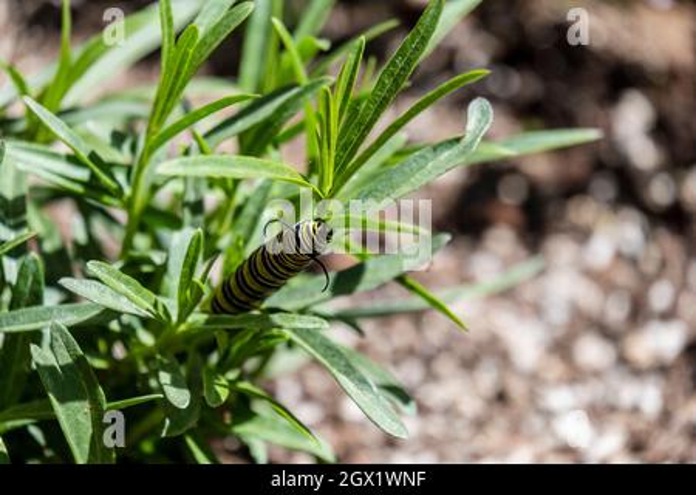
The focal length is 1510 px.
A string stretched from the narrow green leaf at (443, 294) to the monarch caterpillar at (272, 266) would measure 12.8 cm.
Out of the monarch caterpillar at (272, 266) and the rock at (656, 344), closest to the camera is the monarch caterpillar.
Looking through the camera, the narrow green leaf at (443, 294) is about 47.2 cm away.
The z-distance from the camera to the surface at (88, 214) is 42.4 cm.
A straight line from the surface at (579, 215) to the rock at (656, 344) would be 6.3 cm long.
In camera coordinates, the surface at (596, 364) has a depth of 53.4 cm.
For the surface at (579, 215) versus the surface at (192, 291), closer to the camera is the surface at (192, 291).
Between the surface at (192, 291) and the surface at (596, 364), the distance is 21.2 cm.
